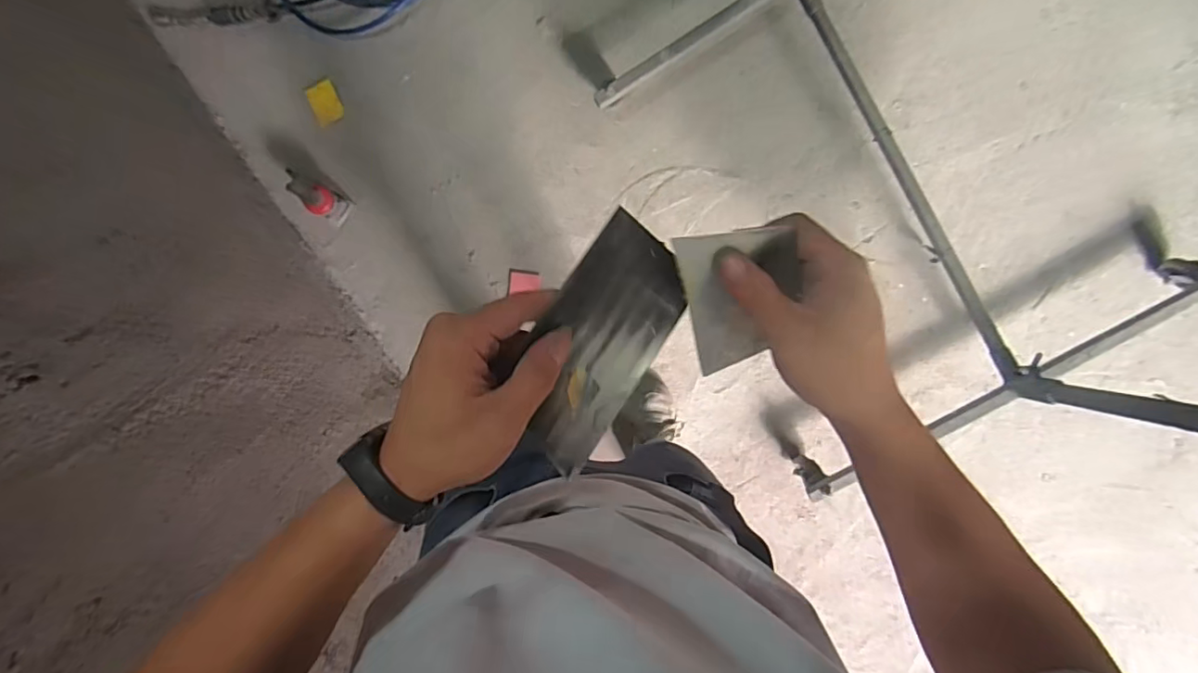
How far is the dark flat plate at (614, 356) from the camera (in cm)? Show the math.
Edges: (664, 244), (534, 438)
Real size ≈ 13.6 cm
Size in pixels = √((664 - 534)² + (438 - 244)²) = 234 px
Focal length ≈ 550 px
Depth = focal length · real size / size in pixels = 550 · 13.6 / 234 = 32.0 cm
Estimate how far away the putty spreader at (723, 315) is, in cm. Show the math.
Edges: (677, 237), (709, 375)
Real size ≈ 8.9 cm
Size in pixels = √((709 - 677)² + (375 - 237)²) = 142 px
Depth = focal length · real size / size in pixels = 550 · 8.9 / 142 = 34.5 cm
